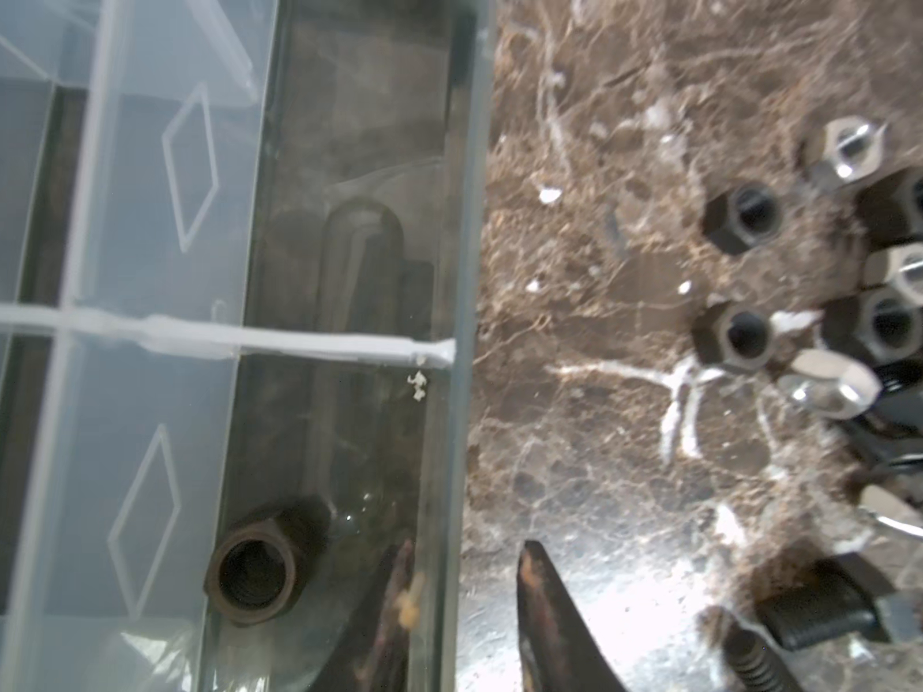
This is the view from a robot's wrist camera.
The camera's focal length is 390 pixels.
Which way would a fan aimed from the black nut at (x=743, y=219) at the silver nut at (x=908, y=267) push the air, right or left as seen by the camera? right
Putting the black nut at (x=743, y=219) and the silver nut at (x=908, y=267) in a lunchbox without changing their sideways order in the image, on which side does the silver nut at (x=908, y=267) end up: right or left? right
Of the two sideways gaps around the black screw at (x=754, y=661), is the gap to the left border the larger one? yes
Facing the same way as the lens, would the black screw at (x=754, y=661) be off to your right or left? right
